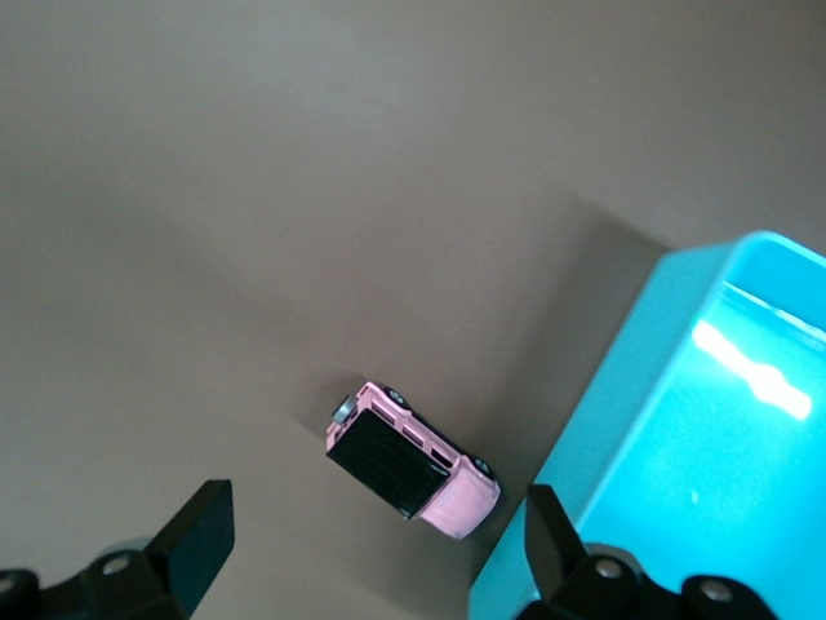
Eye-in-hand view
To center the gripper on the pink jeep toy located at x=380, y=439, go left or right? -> Left, as far as I can tell.
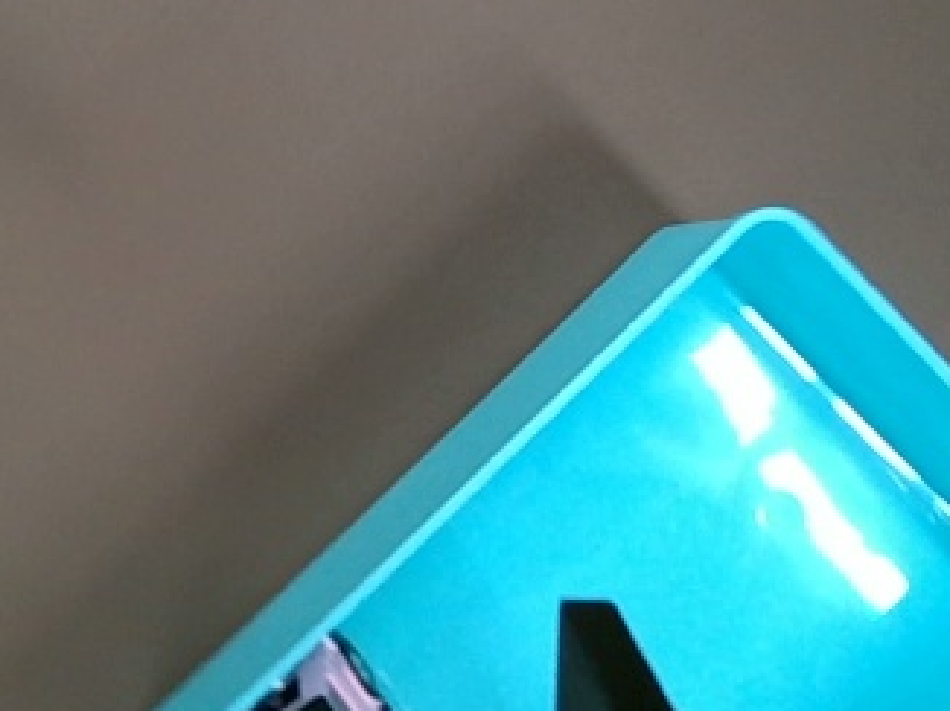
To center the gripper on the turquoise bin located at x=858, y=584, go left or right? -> Right, as far as I can tell.
